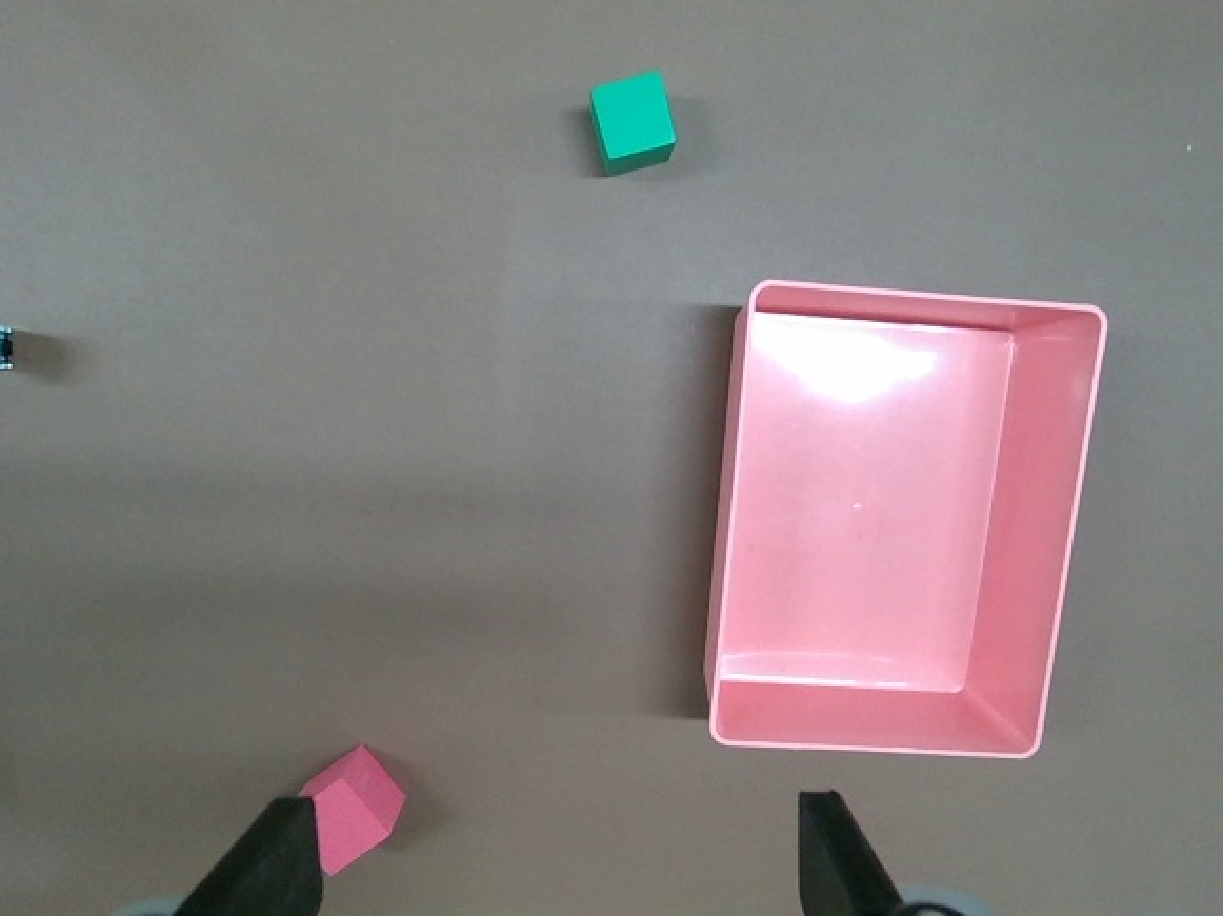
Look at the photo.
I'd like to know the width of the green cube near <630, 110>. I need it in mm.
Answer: 51
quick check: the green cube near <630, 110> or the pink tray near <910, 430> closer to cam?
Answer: green cube
